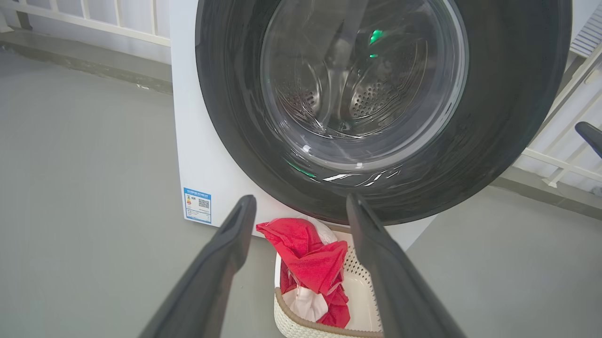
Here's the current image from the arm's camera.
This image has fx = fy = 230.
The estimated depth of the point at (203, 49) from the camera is 0.335 metres.
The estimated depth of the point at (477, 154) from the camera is 0.340 metres.
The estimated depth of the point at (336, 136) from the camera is 0.453 metres.
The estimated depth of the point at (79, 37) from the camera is 1.084 metres.
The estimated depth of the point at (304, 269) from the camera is 0.404 metres.
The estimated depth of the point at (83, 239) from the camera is 0.495 metres.
